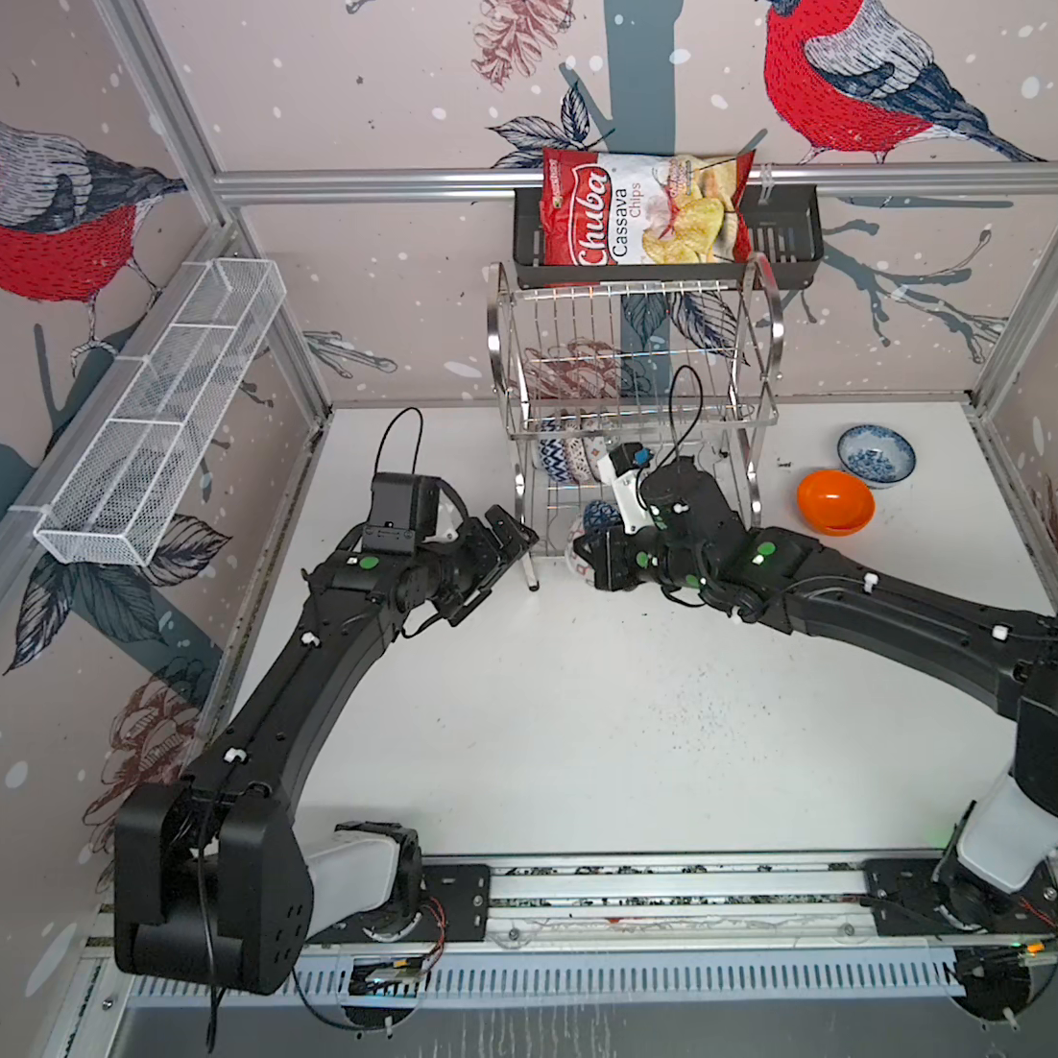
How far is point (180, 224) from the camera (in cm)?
92.9
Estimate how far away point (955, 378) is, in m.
1.264
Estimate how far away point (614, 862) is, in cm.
77.4
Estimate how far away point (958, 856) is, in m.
0.639
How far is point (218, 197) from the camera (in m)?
0.955
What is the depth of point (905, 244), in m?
1.067
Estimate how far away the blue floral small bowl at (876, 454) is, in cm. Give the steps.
Endpoints: (839, 433), (912, 474)
Actual size ≈ 13.0 cm
Size in pixels = √((912 − 839)² + (474 − 433)²) = 84 px
Focal length ≈ 700 px
Depth = focal length × actual size ÷ size in pixels = 700 × 13.0 ÷ 84 = 108.3 cm
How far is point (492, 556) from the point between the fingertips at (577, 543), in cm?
10.6
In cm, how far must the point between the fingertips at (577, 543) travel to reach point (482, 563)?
11.4
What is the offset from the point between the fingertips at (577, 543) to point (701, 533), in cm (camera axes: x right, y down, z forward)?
12.0, -3.1, -18.4
